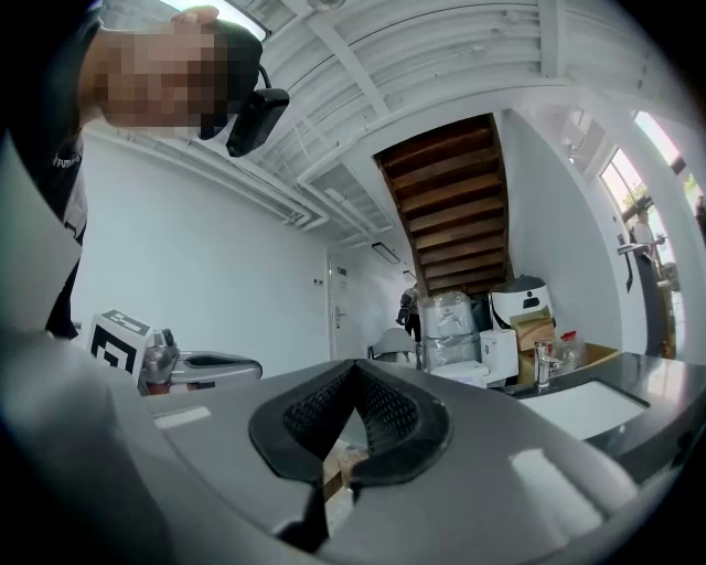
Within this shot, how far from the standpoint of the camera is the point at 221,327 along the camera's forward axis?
130.4cm

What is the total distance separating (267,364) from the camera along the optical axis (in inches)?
62.67

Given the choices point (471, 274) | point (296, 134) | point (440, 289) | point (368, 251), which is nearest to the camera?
point (296, 134)

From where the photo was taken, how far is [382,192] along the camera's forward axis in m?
1.93

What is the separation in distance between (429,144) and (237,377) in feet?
6.78

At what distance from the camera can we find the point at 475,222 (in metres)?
1.79

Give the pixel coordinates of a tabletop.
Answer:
[666, 385]

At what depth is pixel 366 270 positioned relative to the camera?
12.405 ft

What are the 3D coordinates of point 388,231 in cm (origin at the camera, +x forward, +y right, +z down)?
(311.0, 66.3, -94.2)

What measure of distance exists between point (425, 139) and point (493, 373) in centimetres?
217.6

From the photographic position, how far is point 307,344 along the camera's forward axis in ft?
6.89

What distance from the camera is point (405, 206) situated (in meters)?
1.85

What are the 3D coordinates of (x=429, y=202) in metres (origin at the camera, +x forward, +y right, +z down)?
(1.705, 0.853, -0.881)

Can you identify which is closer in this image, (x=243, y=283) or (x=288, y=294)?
(x=243, y=283)

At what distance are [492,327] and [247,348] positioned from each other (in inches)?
100.51

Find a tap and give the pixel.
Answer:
[539, 363]

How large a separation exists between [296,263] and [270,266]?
394mm

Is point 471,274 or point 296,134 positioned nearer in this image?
point 296,134

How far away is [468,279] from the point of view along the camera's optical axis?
2344mm
